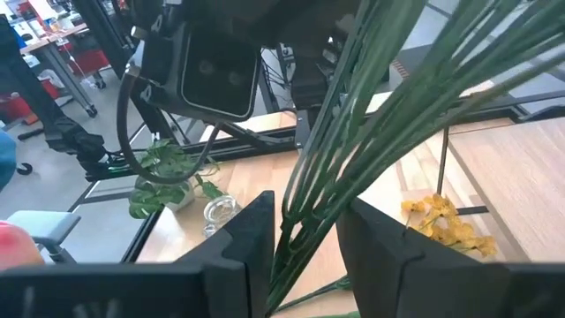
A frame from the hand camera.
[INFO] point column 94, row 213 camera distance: 81 inches
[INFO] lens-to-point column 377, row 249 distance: 3 inches
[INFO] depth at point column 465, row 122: 22 inches
